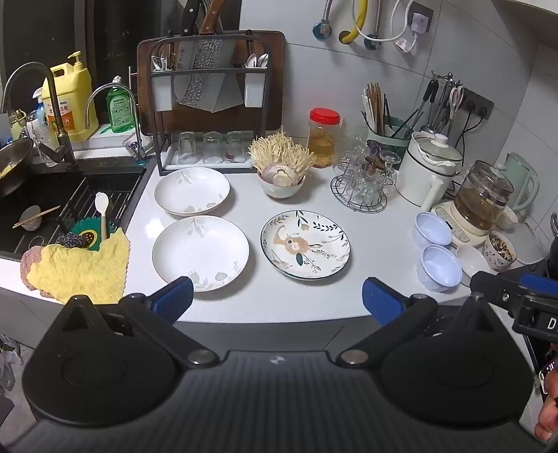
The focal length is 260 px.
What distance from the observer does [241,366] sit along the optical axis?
5.6 centimetres

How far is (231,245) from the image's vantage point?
507 mm

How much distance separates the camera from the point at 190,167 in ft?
2.23

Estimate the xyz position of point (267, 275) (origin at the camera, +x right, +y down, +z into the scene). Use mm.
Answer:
(-20, 106, 483)

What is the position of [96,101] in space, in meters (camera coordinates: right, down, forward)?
(-0.673, -0.438, 0.720)

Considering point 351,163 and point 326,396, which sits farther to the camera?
point 351,163

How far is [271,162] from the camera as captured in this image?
24.23 inches

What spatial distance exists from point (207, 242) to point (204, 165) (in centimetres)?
27.2

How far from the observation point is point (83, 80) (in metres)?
0.60

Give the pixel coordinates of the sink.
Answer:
[52, 195]

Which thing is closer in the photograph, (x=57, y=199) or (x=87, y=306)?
(x=87, y=306)

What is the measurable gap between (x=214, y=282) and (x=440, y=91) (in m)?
0.87

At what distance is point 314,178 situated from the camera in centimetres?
74.4

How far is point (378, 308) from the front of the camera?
4.69 inches

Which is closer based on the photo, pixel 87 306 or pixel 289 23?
pixel 87 306

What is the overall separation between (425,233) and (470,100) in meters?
0.62

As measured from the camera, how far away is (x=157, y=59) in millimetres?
477

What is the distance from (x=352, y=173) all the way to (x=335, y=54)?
1.199 ft
